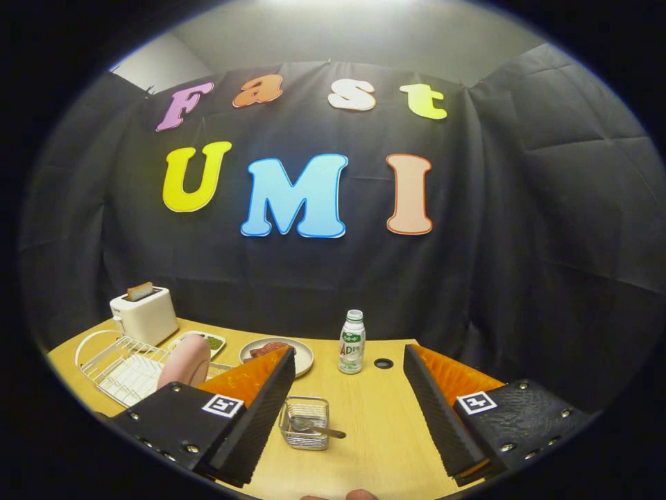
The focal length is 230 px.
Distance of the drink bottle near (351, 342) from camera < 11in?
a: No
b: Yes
a
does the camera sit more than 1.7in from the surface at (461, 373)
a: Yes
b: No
a
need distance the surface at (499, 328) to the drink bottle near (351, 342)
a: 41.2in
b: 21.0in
b
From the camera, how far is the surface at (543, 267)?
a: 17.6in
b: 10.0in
a
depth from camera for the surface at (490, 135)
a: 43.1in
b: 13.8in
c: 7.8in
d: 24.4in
d
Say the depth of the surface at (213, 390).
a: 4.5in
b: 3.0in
b
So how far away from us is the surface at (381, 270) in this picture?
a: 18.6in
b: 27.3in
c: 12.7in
b
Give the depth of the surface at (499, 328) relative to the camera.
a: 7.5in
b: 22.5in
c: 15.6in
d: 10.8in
b
